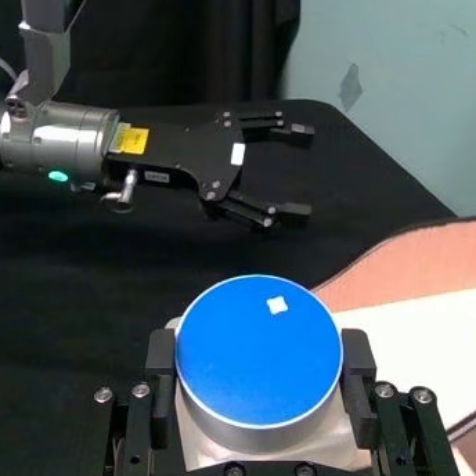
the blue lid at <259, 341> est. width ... 44 mm
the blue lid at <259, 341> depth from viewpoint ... 148 mm
